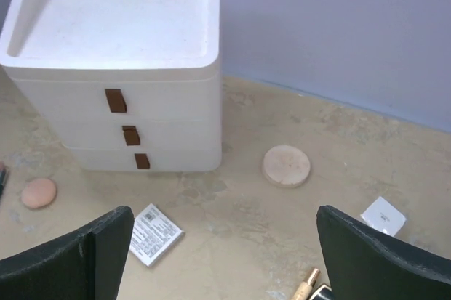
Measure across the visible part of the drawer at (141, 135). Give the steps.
Actual size ≈ 25.4 cm
Opposite edges: (57, 135), (220, 135)
Size in pixels = 220 − 57 = 163 px
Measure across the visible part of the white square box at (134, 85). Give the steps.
Actual size ≈ 25.9 cm
Opposite edges: (17, 85), (220, 85)
Size in pixels = 220 − 17 = 203 px
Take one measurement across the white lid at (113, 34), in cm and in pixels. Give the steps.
Actual size ≈ 27.1 cm
Opposite edges: (1, 34), (218, 34)
Size in pixels = 218 − 1 = 217 px
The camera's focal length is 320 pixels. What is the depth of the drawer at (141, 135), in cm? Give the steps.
Distance from the camera = focal length × actual size ÷ size in pixels = 320 × 25.4 ÷ 163 = 49.9 cm
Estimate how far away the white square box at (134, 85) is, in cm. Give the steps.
Distance from the camera = focal length × actual size ÷ size in pixels = 320 × 25.9 ÷ 203 = 40.8 cm
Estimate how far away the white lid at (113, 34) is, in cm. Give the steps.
Distance from the camera = focal length × actual size ÷ size in pixels = 320 × 27.1 ÷ 217 = 40.0 cm
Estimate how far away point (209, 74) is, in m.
0.392
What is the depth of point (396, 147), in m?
0.615
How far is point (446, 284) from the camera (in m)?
0.062
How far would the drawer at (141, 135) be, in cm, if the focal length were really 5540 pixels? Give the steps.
Distance from the camera = focal length × actual size ÷ size in pixels = 5540 × 25.4 ÷ 163 = 863.3 cm
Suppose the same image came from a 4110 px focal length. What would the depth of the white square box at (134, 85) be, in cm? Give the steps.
Distance from the camera = focal length × actual size ÷ size in pixels = 4110 × 25.9 ÷ 203 = 524.4 cm
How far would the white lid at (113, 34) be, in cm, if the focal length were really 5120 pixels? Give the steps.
Distance from the camera = focal length × actual size ÷ size in pixels = 5120 × 27.1 ÷ 217 = 639.4 cm
